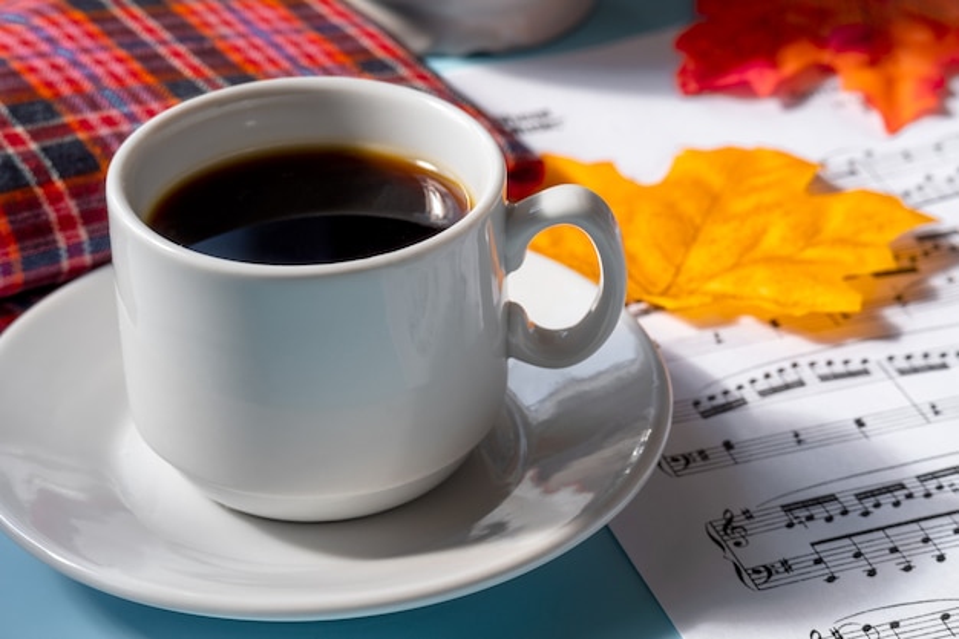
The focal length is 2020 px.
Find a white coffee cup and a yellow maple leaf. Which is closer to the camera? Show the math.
White coffee cup: pixel (337, 327), depth ~ 37.5 cm
Yellow maple leaf: pixel (737, 233), depth ~ 51.3 cm
Depths: 37.5 < 51.3
Answer: white coffee cup
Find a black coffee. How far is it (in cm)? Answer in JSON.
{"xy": [308, 206], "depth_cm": 41.8}
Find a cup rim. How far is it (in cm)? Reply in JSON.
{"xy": [278, 89], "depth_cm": 42.3}
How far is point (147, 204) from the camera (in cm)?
40.7
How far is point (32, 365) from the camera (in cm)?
43.3
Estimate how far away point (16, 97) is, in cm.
53.1
